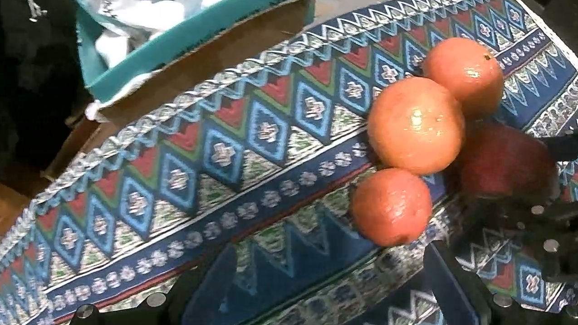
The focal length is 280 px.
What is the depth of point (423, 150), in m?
0.153
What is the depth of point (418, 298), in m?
0.161
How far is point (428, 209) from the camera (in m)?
0.148
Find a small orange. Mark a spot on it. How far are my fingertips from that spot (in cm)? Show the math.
Where the fingertips would meet: pixel (327, 239), depth: about 13.1 cm
Small orange: pixel (391, 206), depth: about 14.3 cm
Ahead = object depth - fingertip depth = 14.3 - 13.1 = 1.2 cm
Right of the fingertips: about 3.4 cm
Down from the fingertips: about -1.4 cm
Straight-line distance = sqrt(ahead^2 + right^2 + down^2) = sqrt(1.2^2 + 3.4^2 + (-1.4)^2) = 3.9 cm
